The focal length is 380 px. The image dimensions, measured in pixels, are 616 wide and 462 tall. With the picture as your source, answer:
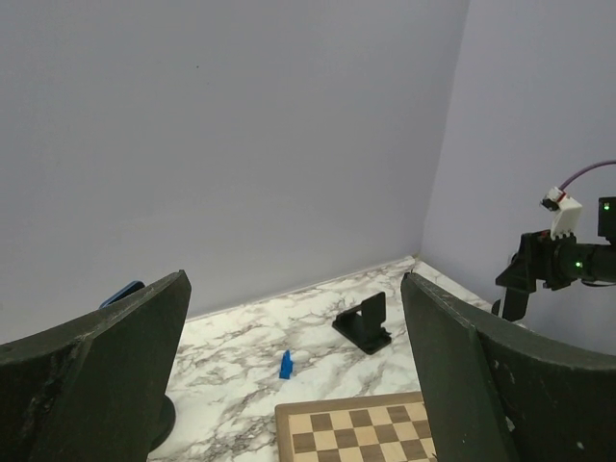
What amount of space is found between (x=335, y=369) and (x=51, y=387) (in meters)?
0.67

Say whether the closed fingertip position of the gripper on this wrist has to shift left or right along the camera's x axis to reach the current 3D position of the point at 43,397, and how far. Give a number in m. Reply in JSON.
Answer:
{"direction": "left", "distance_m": 0.043}

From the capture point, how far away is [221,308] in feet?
2.75

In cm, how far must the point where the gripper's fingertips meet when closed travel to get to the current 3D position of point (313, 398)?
54.9

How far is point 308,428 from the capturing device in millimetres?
555

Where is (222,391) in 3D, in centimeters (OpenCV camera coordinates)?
(-14.9, 26.5, 63.8)

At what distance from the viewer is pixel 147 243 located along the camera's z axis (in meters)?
0.69

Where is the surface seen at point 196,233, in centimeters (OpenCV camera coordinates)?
(-22.2, -0.4, 73.6)

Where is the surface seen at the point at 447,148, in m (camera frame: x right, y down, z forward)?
(0.356, -0.227, 0.980)

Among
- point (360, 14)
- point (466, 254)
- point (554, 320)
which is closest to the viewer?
point (360, 14)

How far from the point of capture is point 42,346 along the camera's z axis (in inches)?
3.08

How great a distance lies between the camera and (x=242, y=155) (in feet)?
2.36

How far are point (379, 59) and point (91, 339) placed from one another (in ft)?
2.72

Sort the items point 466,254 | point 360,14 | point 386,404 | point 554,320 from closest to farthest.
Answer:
point 386,404 → point 360,14 → point 554,320 → point 466,254

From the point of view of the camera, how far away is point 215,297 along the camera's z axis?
0.82 metres

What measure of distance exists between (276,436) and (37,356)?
572 millimetres

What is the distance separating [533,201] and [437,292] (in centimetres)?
83.4

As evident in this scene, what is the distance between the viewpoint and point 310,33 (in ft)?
2.26

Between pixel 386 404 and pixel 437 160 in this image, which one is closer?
pixel 386 404

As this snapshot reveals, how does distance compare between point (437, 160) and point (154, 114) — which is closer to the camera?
point (154, 114)

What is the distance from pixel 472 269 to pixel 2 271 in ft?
3.27

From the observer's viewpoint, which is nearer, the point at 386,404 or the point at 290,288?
the point at 386,404

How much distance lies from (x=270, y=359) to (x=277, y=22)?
1.994ft

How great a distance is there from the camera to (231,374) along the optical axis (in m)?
0.67

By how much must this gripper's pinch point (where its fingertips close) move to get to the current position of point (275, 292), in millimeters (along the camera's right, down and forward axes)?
(-77, 116, 754)

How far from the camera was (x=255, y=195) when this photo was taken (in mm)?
770

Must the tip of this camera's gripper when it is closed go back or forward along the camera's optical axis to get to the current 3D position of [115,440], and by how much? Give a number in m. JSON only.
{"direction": "back", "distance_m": 0.056}
